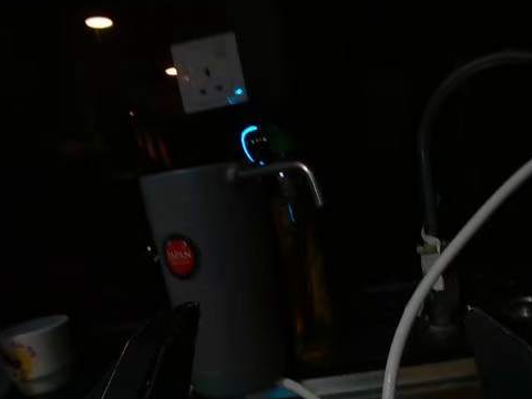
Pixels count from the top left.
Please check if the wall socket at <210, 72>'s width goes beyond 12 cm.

No

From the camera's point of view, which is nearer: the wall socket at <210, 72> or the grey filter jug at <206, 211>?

It's the grey filter jug.

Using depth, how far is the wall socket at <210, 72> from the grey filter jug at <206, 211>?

Best guess: 8.3 in.

